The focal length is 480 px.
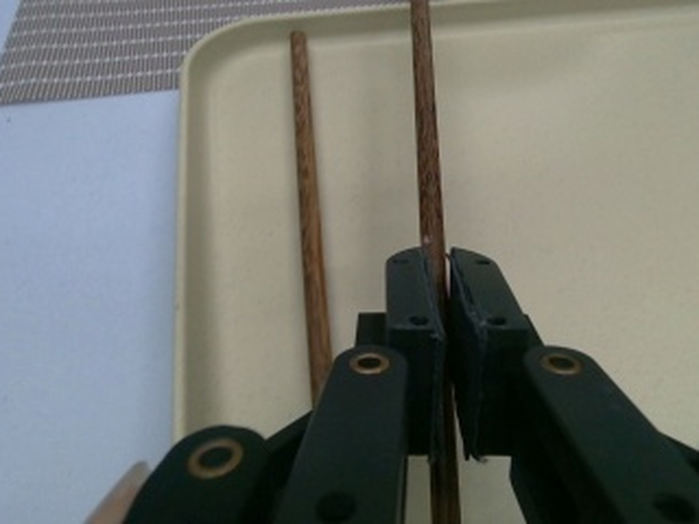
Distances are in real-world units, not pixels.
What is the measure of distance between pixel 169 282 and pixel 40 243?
4.6cm

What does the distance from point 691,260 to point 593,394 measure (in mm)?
113

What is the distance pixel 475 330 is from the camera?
0.253 feet

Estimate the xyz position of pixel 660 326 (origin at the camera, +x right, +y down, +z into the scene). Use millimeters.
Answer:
(91, 19, 131)

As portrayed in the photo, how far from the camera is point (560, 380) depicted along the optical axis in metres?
0.07

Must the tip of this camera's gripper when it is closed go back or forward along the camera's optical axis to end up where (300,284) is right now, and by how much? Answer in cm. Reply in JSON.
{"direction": "forward", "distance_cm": 3.0}

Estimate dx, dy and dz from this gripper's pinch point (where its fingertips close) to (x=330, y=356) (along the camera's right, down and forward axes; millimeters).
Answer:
(-24, 18, 16)

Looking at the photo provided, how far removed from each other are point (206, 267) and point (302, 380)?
0.151ft

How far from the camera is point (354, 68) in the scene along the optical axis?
0.20m

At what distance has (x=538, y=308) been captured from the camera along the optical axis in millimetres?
135

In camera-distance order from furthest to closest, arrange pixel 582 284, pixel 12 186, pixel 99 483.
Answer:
pixel 12 186 > pixel 582 284 > pixel 99 483

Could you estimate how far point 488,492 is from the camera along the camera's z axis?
10.6 cm

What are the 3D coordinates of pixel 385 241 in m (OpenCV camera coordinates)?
(0.012, -0.007, 0.150)

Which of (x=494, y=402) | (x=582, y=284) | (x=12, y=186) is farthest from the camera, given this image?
(x=12, y=186)

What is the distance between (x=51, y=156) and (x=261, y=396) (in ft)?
0.40

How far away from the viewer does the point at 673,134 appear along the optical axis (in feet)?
0.57

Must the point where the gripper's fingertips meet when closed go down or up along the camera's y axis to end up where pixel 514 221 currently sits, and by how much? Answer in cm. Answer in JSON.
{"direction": "up", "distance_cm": 2.1}

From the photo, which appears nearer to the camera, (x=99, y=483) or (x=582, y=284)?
(x=99, y=483)

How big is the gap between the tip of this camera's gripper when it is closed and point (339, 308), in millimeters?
34

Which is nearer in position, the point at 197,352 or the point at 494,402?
the point at 494,402

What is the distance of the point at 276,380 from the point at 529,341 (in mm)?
73

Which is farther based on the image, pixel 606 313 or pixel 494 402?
pixel 606 313

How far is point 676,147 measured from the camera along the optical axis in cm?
17.1

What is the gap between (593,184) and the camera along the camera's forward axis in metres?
0.16

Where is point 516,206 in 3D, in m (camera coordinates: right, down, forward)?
(0.057, -0.019, 0.157)

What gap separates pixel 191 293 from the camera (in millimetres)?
131

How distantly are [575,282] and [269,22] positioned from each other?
16.1 cm
